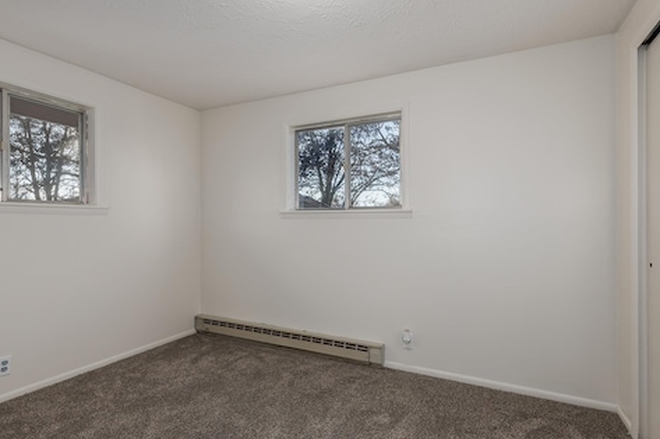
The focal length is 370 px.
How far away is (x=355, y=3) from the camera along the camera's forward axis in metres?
2.12

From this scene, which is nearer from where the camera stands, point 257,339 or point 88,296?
point 88,296

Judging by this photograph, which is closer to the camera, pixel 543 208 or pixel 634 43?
pixel 634 43

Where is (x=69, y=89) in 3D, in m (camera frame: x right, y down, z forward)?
(-1.98, -0.98, 2.86)

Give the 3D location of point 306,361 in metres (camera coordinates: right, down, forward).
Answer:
(-0.21, 1.24, 3.15)

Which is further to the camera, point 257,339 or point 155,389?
point 257,339

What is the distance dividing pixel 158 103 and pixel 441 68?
2597mm

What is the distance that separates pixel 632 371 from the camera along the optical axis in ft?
6.77

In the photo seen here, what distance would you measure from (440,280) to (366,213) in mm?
811

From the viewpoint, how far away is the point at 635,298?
6.70ft

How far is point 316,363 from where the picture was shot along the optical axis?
3.12 m

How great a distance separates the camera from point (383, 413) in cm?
229

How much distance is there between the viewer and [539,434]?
205cm

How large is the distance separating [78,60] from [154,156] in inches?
38.0

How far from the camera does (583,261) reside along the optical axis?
8.03 ft

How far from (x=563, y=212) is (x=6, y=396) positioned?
3.93 m

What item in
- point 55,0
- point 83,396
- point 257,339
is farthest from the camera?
point 257,339

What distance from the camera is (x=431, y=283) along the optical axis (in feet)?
9.53

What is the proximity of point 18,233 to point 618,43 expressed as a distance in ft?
13.4

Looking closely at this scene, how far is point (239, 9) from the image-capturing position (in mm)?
2170

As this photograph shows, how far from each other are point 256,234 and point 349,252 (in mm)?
1036

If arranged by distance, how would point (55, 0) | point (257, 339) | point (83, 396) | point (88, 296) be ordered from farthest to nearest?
point (257, 339)
point (88, 296)
point (83, 396)
point (55, 0)

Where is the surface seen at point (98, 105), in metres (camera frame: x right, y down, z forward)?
(-1.89, -0.92, 3.07)
